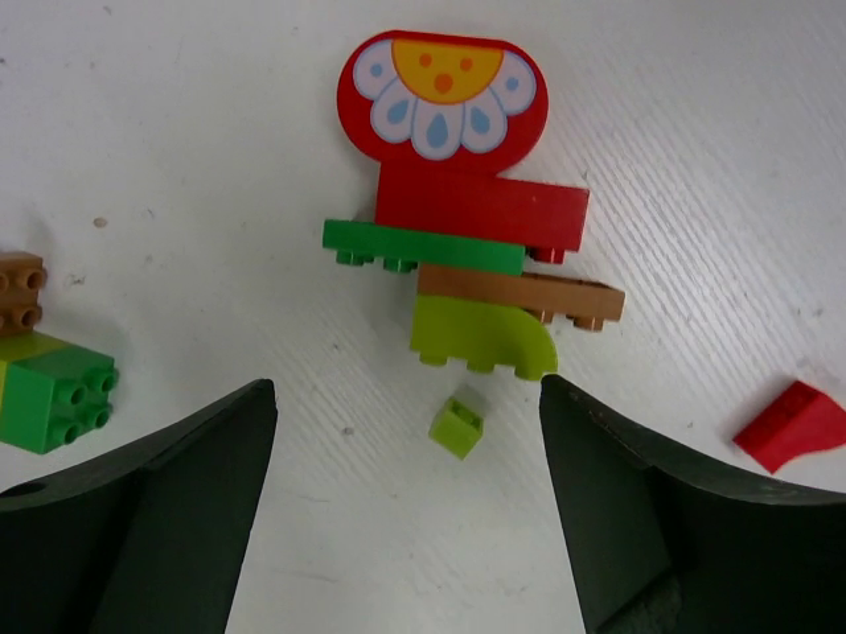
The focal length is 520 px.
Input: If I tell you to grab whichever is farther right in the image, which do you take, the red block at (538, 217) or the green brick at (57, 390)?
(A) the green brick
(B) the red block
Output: B
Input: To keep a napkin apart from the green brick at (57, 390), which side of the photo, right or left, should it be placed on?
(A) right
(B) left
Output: A
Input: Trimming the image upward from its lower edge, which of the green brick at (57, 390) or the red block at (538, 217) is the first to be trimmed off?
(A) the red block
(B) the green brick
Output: B
